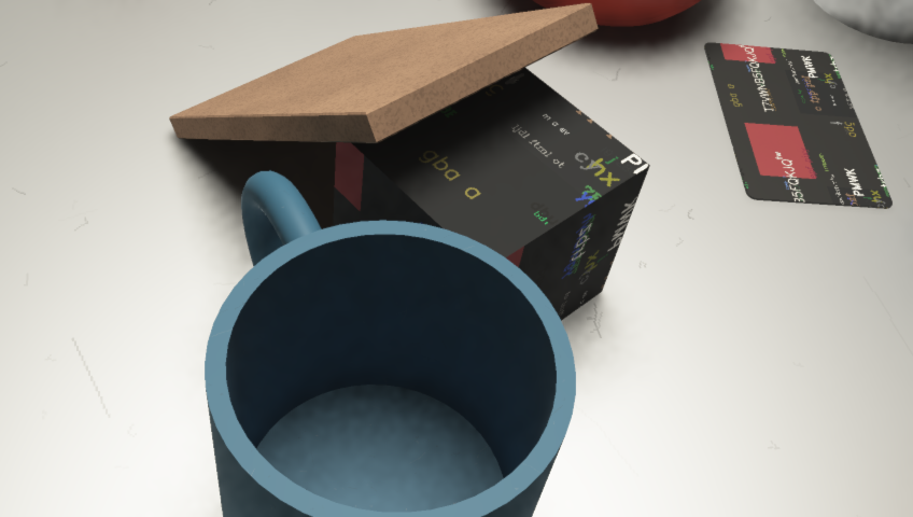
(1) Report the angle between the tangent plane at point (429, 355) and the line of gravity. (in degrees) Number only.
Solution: 0
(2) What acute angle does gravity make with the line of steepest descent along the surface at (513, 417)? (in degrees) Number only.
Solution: 0
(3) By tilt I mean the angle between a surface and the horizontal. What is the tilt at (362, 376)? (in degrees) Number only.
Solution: 90
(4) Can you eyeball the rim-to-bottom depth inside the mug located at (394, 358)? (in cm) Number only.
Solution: 6
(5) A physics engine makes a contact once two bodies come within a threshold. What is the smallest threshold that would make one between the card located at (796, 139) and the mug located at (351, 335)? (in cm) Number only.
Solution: 14
